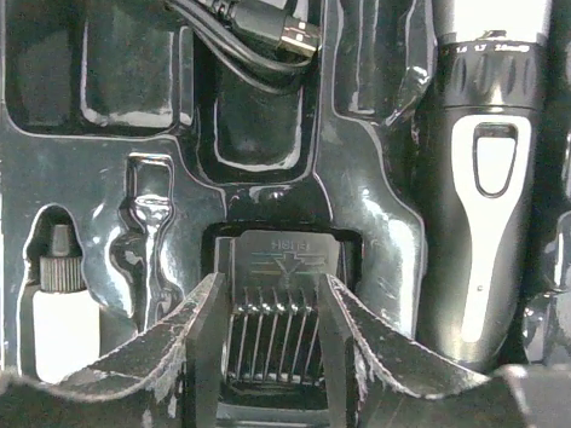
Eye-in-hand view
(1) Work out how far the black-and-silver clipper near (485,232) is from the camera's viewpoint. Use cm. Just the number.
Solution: 15.2
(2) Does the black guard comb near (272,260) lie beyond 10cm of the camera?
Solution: yes
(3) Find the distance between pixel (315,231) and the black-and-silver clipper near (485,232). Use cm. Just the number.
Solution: 5.5
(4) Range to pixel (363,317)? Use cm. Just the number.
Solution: 10.7
